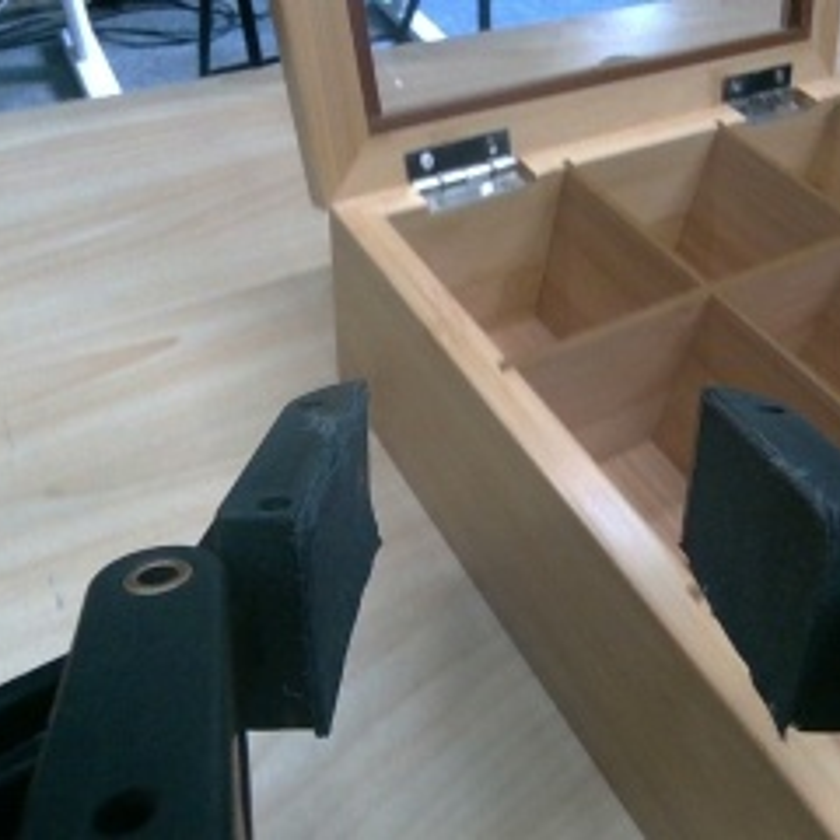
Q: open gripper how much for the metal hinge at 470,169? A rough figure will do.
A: It measures about 2 cm.
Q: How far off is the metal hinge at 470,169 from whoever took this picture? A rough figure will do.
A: 24 cm from the camera.
